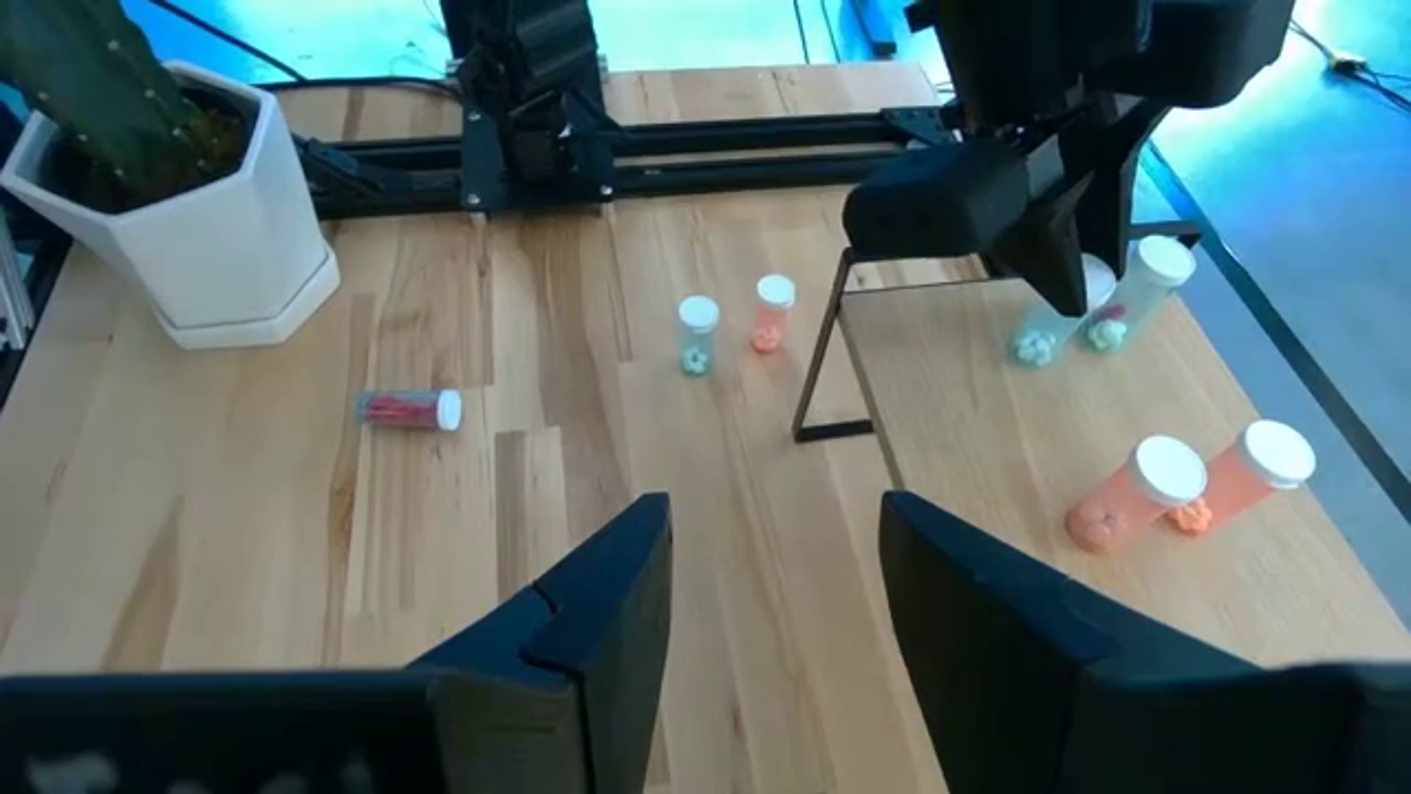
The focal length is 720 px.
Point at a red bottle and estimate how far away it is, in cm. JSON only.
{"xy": [411, 411], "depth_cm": 47.0}
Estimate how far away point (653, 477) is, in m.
0.47
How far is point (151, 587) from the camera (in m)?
0.41
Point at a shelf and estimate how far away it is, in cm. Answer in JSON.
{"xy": [1037, 442], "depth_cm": 33.9}
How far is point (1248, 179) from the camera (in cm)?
206.5
